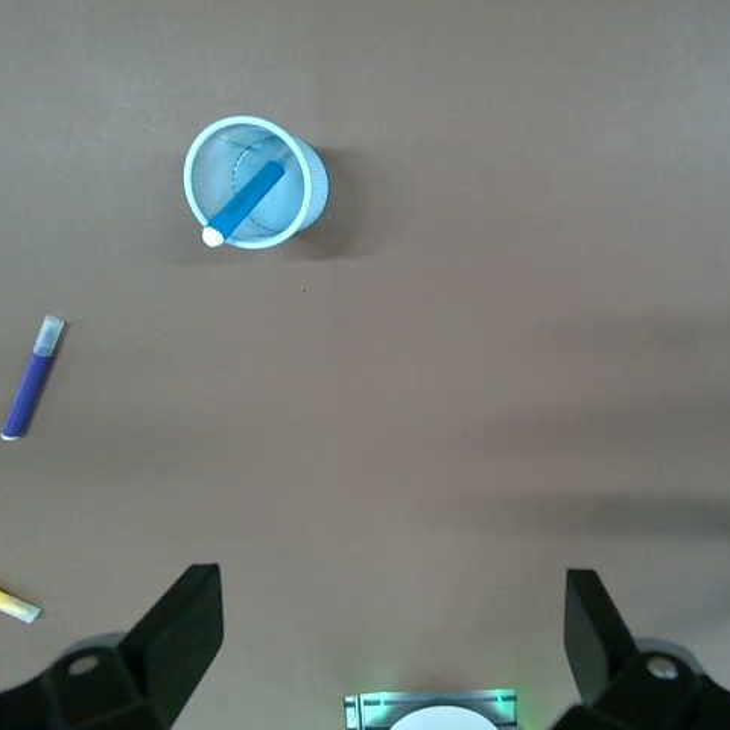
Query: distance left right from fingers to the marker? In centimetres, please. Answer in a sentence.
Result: Centering the tool tip on the marker calls for a sideways translation of 12.7 cm left.
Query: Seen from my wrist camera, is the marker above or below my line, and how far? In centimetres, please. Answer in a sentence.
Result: On the wrist cam picture, the marker is away from where the fingers aim, vertically, by 15.1 cm up.
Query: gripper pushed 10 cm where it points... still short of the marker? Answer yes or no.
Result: Yes
